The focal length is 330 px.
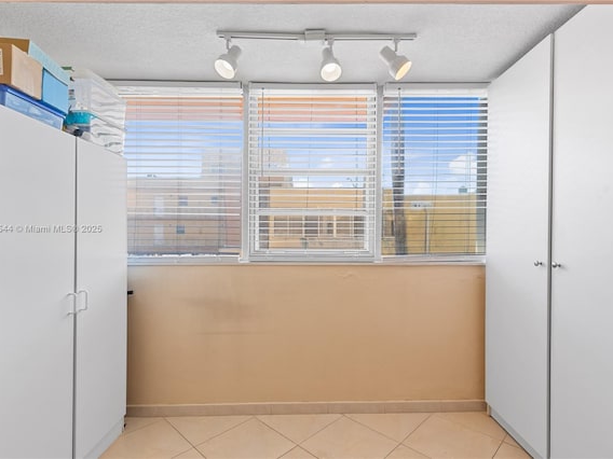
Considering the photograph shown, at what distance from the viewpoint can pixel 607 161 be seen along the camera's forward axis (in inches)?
51.7

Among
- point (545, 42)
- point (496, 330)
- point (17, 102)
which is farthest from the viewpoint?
point (496, 330)

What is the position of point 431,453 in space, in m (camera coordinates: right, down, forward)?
(0.68, 1.22, 1.80)

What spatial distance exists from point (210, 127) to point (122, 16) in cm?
76

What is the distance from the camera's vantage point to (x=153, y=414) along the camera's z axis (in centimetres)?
212

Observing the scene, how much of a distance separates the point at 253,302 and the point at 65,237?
1.08 m

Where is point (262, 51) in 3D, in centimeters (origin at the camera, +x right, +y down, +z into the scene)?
(-25, -100, 186)

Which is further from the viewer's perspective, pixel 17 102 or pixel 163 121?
pixel 163 121

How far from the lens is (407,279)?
2175 mm

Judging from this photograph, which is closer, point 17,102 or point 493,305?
point 17,102

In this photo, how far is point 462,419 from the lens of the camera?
81.9 inches

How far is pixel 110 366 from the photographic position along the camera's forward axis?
184 centimetres

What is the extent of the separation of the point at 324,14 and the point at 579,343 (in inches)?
74.4

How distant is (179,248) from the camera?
2.20m

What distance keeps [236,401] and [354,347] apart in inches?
32.9

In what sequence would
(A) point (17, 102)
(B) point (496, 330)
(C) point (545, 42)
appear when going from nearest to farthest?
(A) point (17, 102) < (C) point (545, 42) < (B) point (496, 330)

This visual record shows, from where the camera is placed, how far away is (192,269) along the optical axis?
84.2 inches

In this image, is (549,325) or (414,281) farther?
(414,281)

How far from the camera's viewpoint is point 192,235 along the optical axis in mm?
2210

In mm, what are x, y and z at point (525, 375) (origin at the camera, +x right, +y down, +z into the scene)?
(1169, 783, 1762)

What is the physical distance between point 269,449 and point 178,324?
91 centimetres

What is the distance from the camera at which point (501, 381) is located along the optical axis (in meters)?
1.97

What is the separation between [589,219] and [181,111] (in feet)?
7.57
